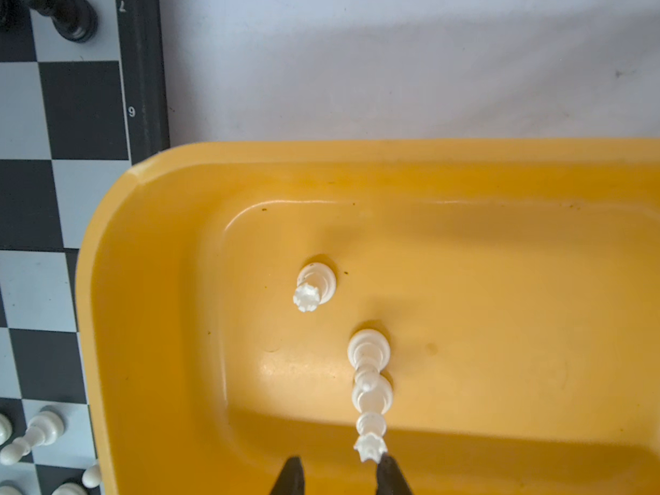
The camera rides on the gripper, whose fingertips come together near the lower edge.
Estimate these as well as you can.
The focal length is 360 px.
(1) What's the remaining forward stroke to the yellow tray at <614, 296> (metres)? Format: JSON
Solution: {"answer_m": 0.072}
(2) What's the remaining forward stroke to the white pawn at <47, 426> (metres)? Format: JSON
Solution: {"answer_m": 0.065}
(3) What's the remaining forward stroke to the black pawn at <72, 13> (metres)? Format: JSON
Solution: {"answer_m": 0.098}
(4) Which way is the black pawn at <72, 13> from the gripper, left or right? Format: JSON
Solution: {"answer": "left"}
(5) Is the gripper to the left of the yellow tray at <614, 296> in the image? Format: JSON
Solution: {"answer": true}
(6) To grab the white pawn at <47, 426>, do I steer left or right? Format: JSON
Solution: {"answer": "left"}
